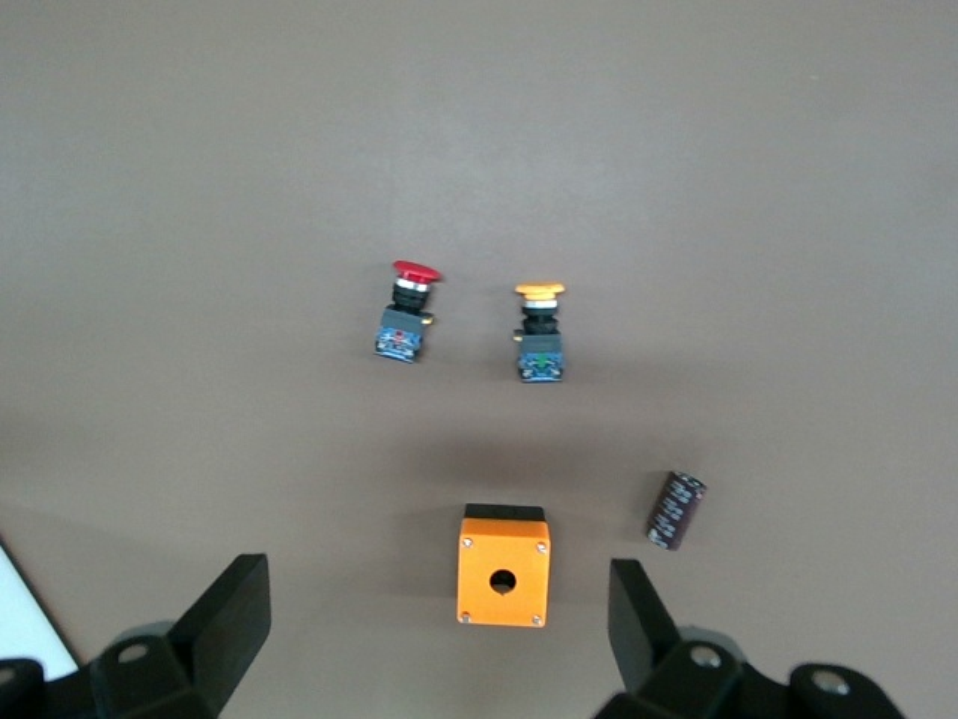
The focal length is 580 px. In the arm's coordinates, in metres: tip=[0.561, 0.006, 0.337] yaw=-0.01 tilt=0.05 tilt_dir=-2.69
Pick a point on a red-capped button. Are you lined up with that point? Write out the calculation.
Red-capped button: at (416, 273)
Spot straight below the gripper: (483, 376)
Error right in the picture ≈ -0.052 m
Error up in the picture ≈ 0.088 m
Picture right, in the arm's axes = (cos(yaw), sin(yaw)) = (cos(-0.01), sin(-0.01)) = (1.000, -0.010)
Picture up, in the arm's axes = (-sin(yaw), cos(yaw)) = (0.010, 1.000)
Move = error right × picture right + error up × picture up = -0.052 × (1.000, -0.010) + 0.088 × (0.010, 1.000) = (-0.051, 0.089) m
Target = tip + move = (0.561, 0.006) + (-0.051, 0.089) = (0.510, 0.095) m
Distance to move = √((-0.051)² + 0.089²) = 0.103 m
Lined up (within 0.02 m)? 0.103 ≥ 0.02, so no
